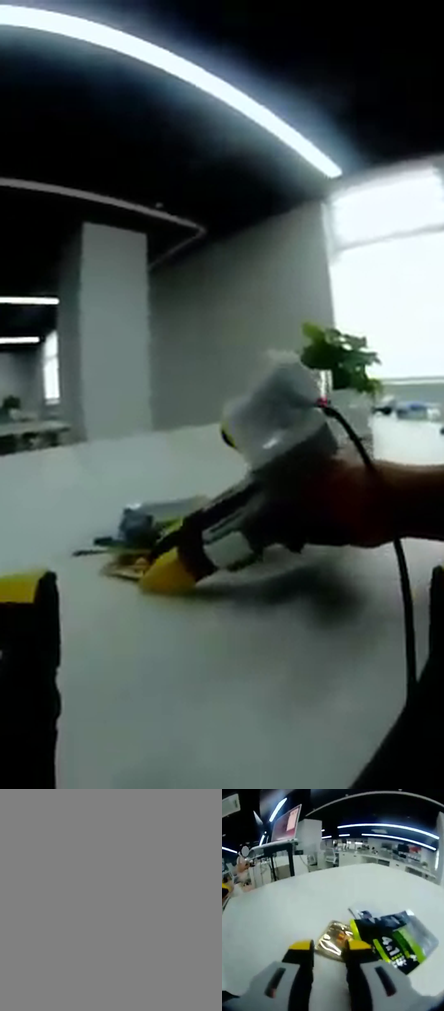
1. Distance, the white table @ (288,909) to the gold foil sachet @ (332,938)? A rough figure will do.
Best guess: 127 mm.
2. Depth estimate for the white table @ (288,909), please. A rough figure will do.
206 mm.
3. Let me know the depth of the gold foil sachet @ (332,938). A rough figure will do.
Estimated at 139 mm.
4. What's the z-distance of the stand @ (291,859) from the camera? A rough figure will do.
The camera is 640 mm from the stand @ (291,859).
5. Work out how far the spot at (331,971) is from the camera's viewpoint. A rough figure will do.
Roughly 95 mm.
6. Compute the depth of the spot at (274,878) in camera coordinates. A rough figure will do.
Estimated at 1291 mm.
